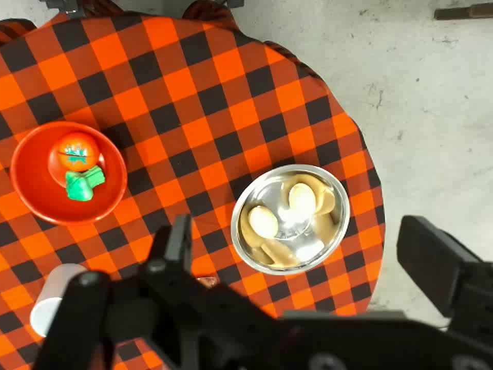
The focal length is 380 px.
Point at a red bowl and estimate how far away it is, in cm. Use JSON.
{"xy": [43, 193], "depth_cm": 58.4}
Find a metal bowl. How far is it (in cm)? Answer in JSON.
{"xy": [312, 248], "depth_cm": 70.2}
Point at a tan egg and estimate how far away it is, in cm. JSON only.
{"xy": [264, 225], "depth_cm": 65.9}
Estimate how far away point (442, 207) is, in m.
1.706
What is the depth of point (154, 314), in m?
0.114
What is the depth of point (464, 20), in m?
1.394
